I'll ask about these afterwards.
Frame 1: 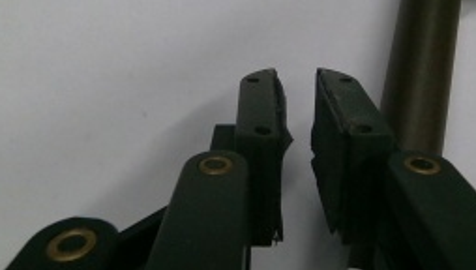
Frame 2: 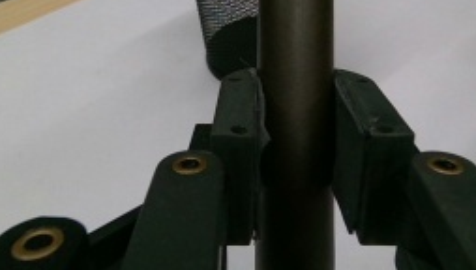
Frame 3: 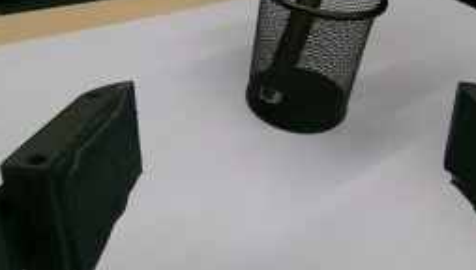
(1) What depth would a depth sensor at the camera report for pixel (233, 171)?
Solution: 26.3 cm
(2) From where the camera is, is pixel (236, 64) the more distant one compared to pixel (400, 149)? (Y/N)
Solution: Y
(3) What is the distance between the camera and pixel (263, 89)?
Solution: 29.2 cm
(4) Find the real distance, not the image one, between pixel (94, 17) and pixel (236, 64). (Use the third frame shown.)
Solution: 17.9 cm
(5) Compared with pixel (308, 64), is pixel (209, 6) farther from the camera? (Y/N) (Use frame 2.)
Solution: Y
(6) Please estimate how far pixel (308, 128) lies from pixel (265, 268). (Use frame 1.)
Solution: 4.2 cm
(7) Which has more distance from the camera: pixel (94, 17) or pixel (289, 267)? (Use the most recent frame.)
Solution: pixel (94, 17)
